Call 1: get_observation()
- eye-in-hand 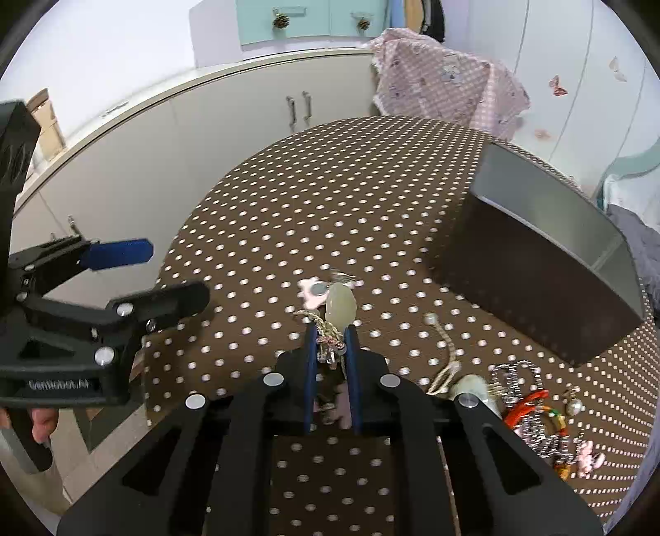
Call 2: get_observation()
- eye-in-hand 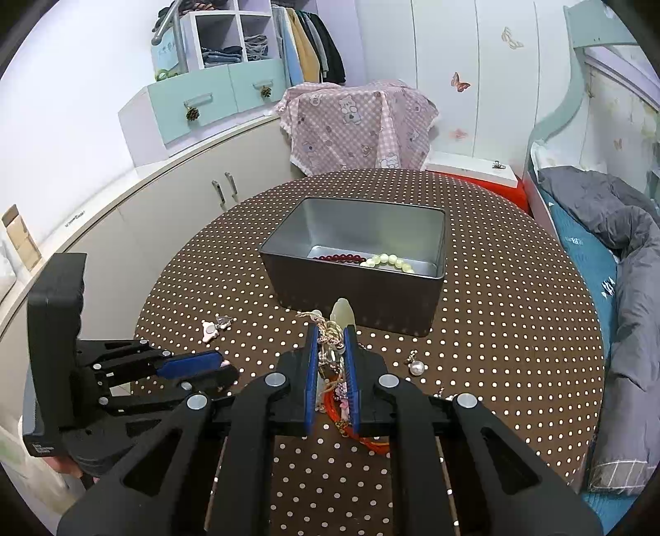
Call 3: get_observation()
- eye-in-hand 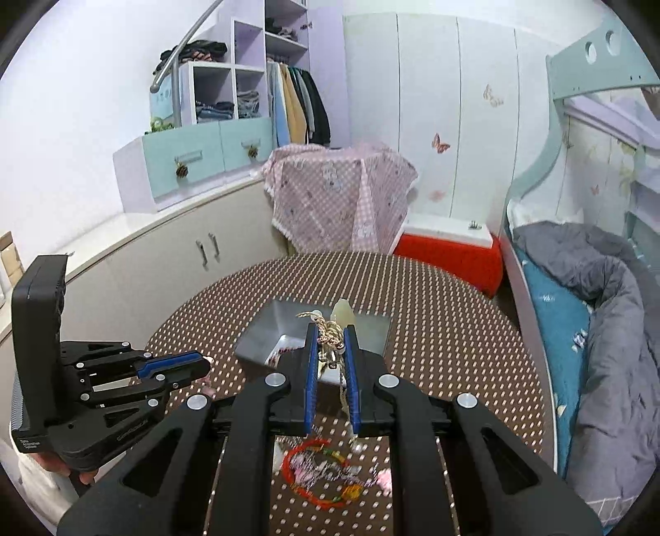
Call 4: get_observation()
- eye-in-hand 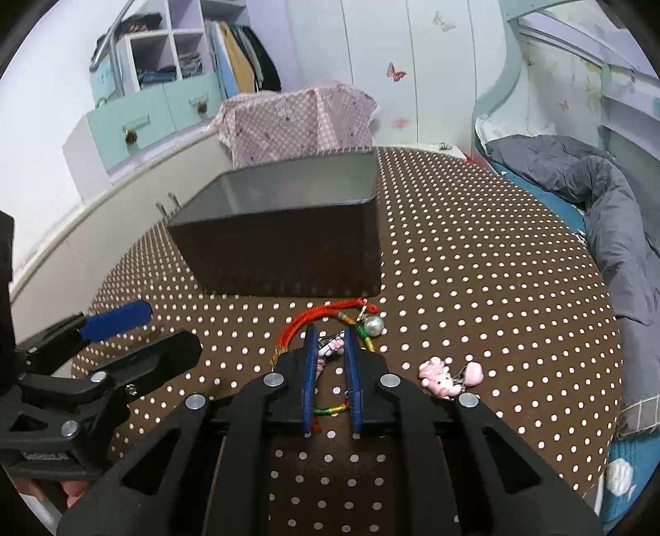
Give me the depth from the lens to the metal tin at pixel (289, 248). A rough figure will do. 0.14m
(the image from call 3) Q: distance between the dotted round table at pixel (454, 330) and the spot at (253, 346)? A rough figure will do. 0.27m
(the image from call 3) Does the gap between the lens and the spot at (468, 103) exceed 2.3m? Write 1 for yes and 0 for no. 0
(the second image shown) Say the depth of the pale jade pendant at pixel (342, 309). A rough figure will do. 0.15m
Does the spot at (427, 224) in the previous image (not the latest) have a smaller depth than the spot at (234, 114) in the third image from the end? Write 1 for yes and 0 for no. 0
